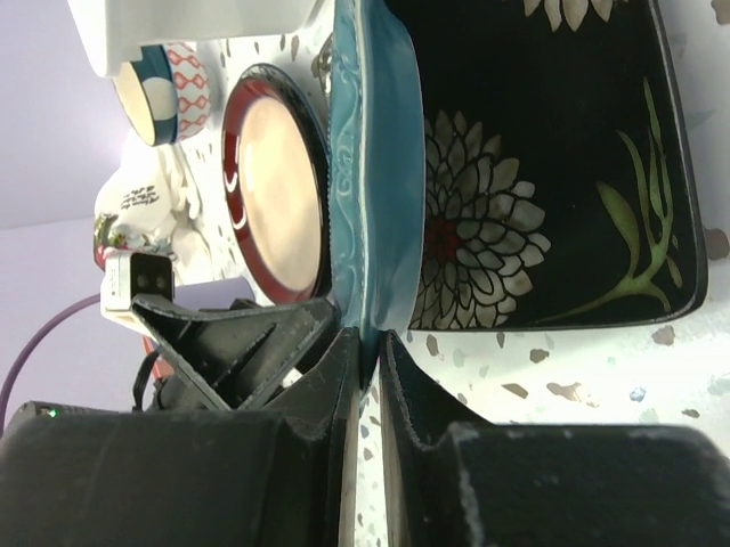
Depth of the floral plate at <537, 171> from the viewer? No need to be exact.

The floral plate at <537, 171> sits about 20 centimeters away.

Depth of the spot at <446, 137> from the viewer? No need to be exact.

The spot at <446, 137> sits about 24 centimeters away.

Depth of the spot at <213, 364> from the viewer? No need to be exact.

The spot at <213, 364> sits about 26 centimeters away.

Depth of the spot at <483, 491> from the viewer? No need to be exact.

The spot at <483, 491> sits about 3 centimeters away.

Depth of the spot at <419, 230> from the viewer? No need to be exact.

The spot at <419, 230> sits about 14 centimeters away.

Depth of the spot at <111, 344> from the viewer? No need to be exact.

The spot at <111, 344> sits about 85 centimeters away.

